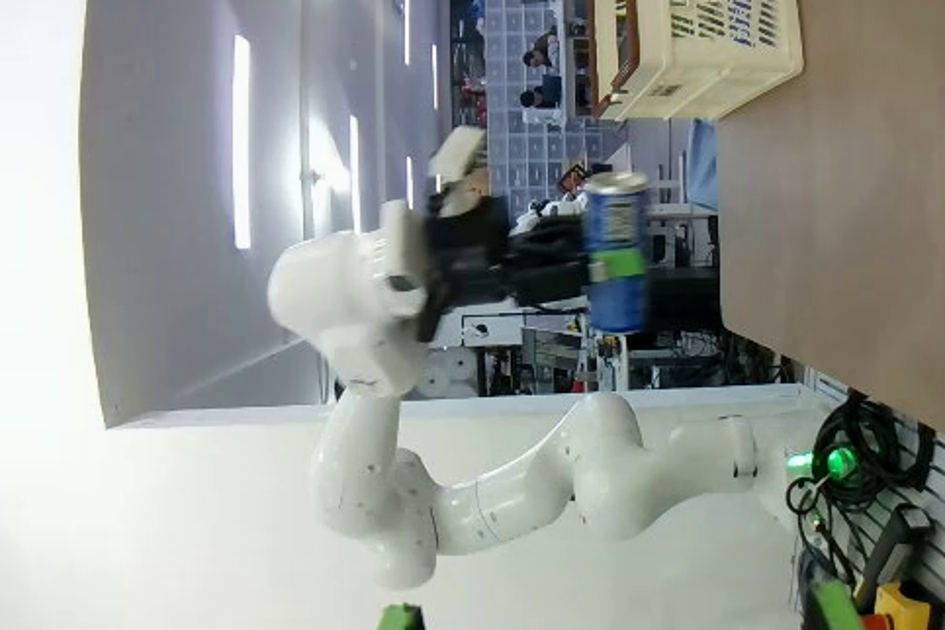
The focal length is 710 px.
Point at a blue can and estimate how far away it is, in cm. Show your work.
Pixel: (615, 220)
Edges: (614, 172), (617, 333)
Span in pixels = √((617 − 614)² + (333 − 172)²) = 161 px
Physical span ≈ 13.6 cm
Distance = focal length × physical span / span in pixels = 710 × 13.6 / 161 = 60.0 cm
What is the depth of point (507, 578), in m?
2.094
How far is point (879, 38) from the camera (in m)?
0.593
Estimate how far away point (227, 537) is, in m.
1.981
